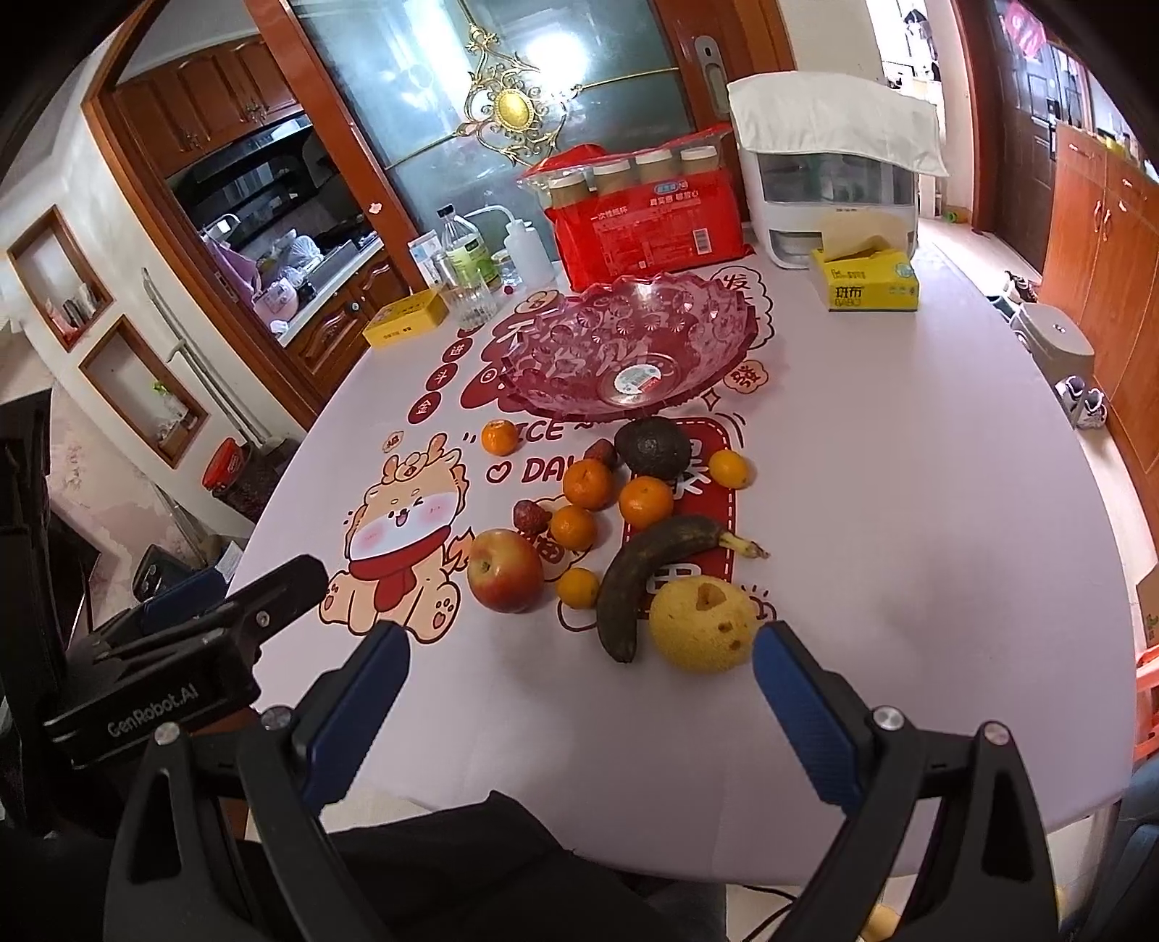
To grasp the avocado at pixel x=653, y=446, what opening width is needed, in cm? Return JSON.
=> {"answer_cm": 5.5}
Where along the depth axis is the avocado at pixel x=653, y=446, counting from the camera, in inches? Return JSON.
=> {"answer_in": 14.5}
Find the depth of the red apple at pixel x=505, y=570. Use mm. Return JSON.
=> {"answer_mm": 336}
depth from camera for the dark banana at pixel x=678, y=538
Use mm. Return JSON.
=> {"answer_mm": 334}
